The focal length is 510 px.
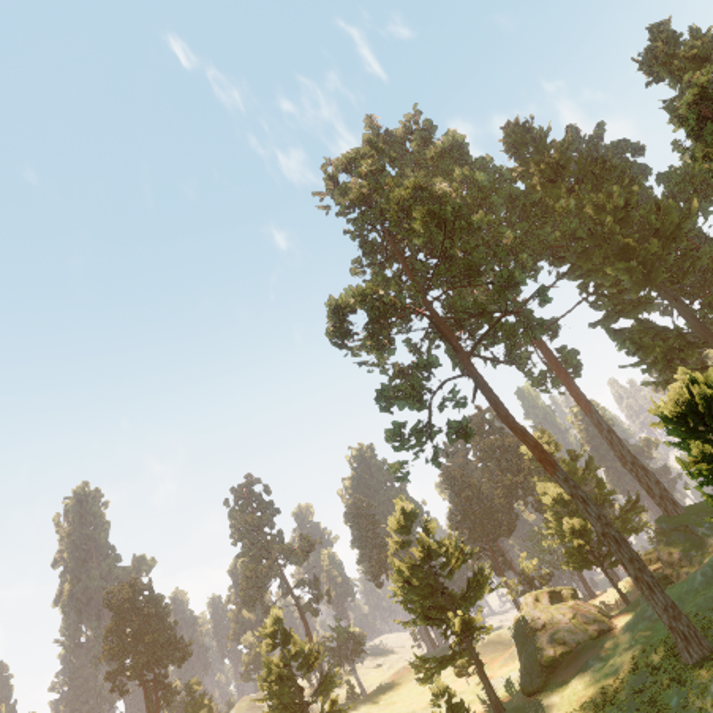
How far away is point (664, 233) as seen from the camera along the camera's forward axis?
4642 centimetres

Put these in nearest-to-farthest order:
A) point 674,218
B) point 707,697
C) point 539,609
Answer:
point 707,697
point 539,609
point 674,218

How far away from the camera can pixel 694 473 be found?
11045 millimetres

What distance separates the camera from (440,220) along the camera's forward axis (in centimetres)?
3981

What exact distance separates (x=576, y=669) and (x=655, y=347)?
88.7 ft

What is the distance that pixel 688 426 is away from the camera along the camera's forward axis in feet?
38.8

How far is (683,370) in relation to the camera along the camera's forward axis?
12.0 meters

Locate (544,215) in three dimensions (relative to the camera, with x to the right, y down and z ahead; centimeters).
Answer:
(2043, -1531, 5264)

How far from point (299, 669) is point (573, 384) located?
3660 cm

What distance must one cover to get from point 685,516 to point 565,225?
28.7m

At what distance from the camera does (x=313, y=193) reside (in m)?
50.5

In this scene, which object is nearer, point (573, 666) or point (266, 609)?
point (573, 666)

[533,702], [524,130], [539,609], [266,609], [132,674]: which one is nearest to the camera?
[533,702]

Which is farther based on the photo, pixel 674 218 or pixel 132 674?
pixel 132 674

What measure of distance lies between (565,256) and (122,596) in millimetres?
72181

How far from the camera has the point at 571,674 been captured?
113 feet

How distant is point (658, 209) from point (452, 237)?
770 inches

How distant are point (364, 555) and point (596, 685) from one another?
166ft

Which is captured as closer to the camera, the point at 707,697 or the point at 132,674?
the point at 707,697

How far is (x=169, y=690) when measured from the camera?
69.6 metres

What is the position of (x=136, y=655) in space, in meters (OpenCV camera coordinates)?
(-27.25, 37.44, 66.96)

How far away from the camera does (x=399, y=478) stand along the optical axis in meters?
36.1

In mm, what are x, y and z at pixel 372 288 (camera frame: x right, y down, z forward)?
(1358, -5175, 37549)
